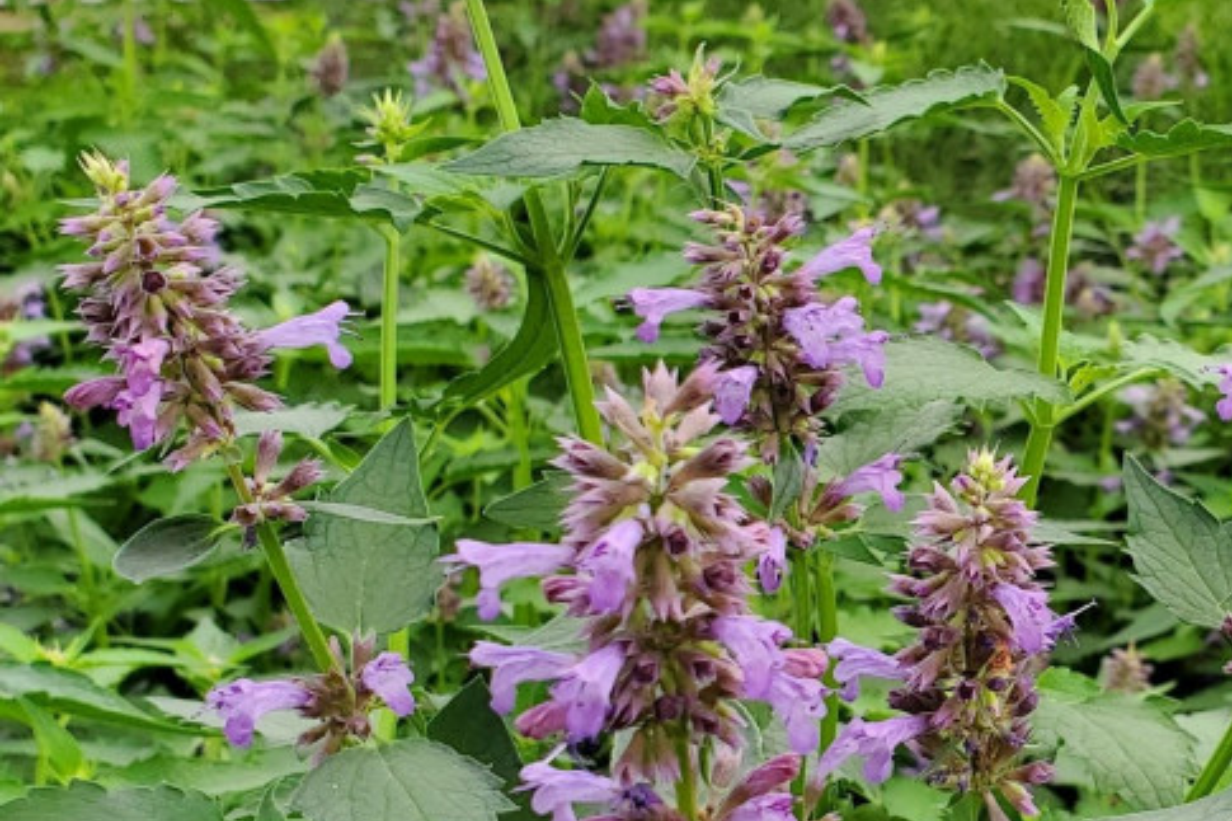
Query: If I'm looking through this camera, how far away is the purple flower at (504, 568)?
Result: 19.2 in.
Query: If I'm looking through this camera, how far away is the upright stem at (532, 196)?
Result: 24.0 in.
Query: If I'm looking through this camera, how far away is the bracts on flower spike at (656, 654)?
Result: 18.3 in.
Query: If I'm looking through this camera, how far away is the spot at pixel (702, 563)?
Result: 18.4 in.
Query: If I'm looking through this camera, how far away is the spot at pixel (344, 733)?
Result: 21.3 in.
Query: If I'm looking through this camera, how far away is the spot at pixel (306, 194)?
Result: 22.9 in.
